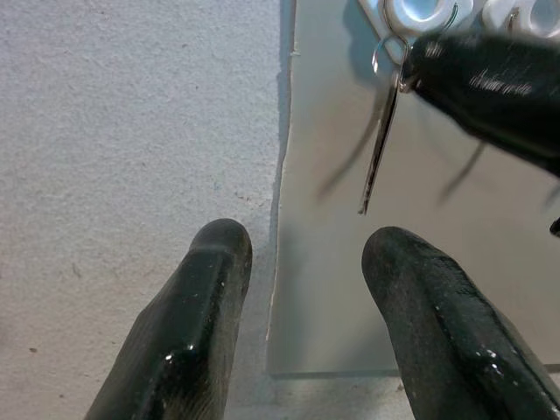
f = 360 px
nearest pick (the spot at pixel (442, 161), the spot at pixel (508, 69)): The spot at pixel (508, 69).
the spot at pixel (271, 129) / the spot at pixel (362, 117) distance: 42 millimetres.
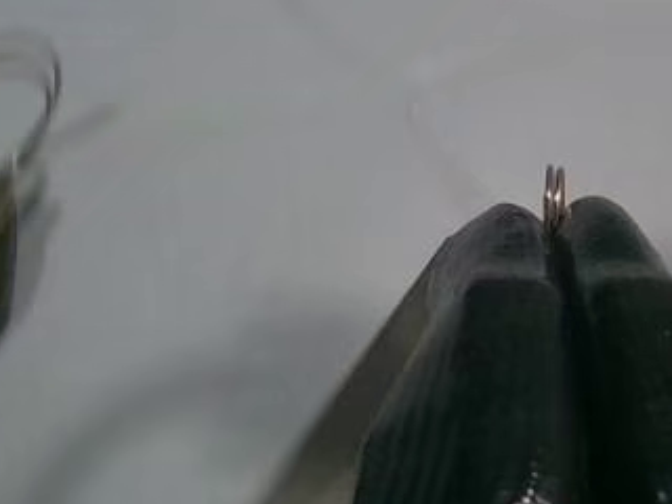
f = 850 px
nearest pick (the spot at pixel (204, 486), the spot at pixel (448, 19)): The spot at pixel (204, 486).
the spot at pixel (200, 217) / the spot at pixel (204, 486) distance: 44 millimetres.
